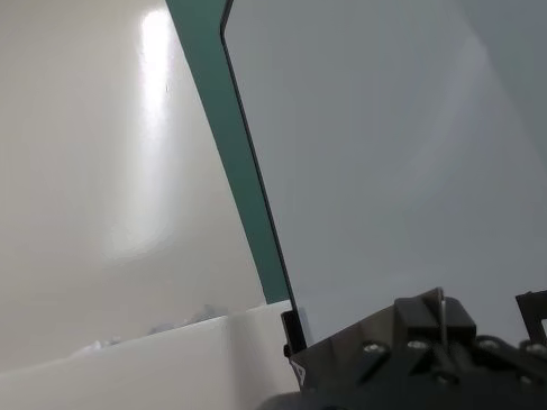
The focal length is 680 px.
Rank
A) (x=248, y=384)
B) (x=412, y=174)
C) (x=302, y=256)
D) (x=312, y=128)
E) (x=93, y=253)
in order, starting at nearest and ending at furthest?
1. (x=412, y=174)
2. (x=312, y=128)
3. (x=302, y=256)
4. (x=248, y=384)
5. (x=93, y=253)

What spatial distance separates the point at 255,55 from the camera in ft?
2.714

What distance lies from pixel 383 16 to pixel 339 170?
7.05 inches

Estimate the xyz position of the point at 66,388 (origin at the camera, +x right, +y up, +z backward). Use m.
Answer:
(-0.303, -0.269, -0.996)

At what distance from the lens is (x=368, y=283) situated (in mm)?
643

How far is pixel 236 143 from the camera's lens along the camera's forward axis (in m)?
1.414

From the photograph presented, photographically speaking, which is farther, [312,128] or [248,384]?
[248,384]

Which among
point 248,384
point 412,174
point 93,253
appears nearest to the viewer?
point 412,174

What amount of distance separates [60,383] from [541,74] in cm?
84.5

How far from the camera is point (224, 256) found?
4.367 feet

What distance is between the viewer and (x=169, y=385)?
3.355 ft

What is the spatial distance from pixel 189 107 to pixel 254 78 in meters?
0.621

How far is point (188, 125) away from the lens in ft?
4.704

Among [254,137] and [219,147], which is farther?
[219,147]

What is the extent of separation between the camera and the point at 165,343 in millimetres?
1049

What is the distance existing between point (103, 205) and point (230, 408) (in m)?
0.511

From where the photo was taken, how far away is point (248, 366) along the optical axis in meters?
1.054

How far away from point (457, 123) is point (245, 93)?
497 mm

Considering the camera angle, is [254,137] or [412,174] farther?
[254,137]

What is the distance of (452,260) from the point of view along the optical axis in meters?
0.489

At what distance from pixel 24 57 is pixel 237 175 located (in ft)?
1.707

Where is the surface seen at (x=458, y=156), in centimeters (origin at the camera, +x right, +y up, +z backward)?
(12.2, 3.2, -45.3)

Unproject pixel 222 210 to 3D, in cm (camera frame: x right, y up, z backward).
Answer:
(-10.2, -1.1, -136.8)
